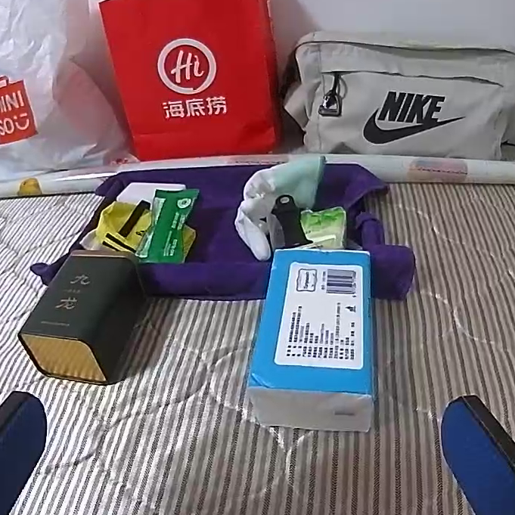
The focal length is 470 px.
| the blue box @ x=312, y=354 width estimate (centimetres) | 8.9 |
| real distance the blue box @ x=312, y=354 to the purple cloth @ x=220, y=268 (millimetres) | 157 |
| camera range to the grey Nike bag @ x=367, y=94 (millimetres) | 592 |
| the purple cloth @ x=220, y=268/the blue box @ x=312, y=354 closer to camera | blue box |
